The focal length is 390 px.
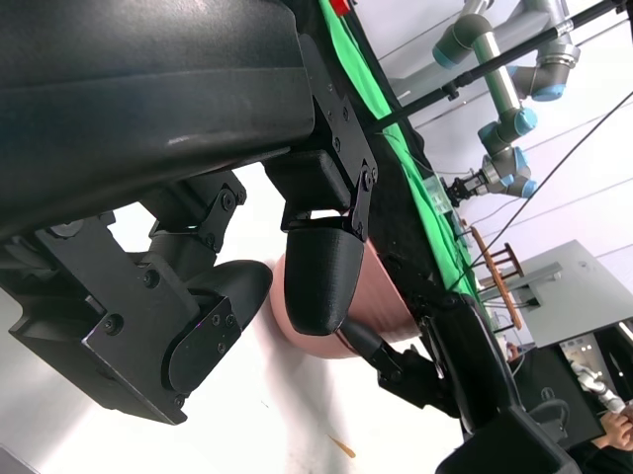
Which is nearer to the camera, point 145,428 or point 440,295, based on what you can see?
point 145,428

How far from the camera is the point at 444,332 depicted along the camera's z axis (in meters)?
0.266

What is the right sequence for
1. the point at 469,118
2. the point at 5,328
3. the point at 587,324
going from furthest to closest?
the point at 469,118 → the point at 587,324 → the point at 5,328

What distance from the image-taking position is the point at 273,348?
31.8cm

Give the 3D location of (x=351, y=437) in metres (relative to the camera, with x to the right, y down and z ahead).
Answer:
(0.028, 0.192, 0.371)

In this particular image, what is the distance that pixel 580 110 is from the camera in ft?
6.576

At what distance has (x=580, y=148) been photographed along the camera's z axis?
6.806 ft

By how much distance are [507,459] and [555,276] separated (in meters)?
1.716

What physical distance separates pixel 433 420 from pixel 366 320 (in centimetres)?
46.0

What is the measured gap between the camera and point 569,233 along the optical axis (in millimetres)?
2290

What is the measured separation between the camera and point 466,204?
2240 mm

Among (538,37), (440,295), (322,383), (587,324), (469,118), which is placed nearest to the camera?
(440,295)

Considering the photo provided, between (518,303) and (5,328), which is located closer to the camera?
(5,328)

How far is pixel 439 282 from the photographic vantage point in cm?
107.2

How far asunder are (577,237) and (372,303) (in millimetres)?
2487

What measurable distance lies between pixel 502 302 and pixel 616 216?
1.119m

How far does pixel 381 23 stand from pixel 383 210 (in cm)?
158.0

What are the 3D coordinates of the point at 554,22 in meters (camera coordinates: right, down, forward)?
(0.948, -0.879, 1.583)

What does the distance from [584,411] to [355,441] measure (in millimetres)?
1361

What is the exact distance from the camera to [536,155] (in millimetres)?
2149

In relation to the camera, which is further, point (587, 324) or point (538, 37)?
point (587, 324)

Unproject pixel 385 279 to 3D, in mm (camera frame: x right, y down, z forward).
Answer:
(44, 30, 275)

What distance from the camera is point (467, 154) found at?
2153 mm
